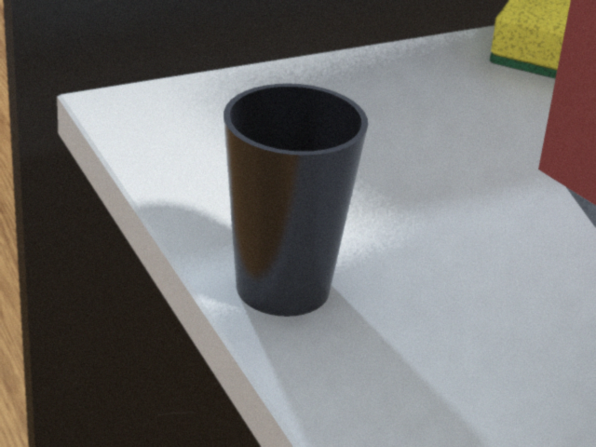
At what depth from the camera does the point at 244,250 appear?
641 mm

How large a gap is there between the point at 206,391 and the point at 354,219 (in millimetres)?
403

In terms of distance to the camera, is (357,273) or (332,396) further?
(357,273)

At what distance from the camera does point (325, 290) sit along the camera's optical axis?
658 millimetres

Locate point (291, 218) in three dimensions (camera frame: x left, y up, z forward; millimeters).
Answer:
(3, 2, 617)

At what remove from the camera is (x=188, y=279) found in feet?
2.214

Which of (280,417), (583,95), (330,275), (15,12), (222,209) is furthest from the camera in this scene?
(15,12)

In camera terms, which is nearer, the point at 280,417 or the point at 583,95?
the point at 583,95

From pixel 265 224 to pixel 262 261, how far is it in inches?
0.88

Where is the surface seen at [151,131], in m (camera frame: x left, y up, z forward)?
(0.085, 0.053, 0.793)

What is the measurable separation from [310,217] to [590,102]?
17.0 cm

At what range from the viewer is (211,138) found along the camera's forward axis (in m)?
0.791

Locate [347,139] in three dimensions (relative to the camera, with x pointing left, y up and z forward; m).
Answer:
(-0.023, 0.040, 0.642)

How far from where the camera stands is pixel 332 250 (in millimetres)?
643

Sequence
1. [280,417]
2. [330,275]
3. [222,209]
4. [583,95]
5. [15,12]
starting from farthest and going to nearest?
[15,12]
[222,209]
[330,275]
[280,417]
[583,95]

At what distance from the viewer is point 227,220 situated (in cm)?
72.1

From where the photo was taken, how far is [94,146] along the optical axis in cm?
77.6

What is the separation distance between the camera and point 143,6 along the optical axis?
884mm

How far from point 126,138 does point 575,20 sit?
36.4 cm

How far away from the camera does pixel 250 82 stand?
852 mm

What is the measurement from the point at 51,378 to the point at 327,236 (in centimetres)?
44.5

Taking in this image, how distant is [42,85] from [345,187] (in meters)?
0.329
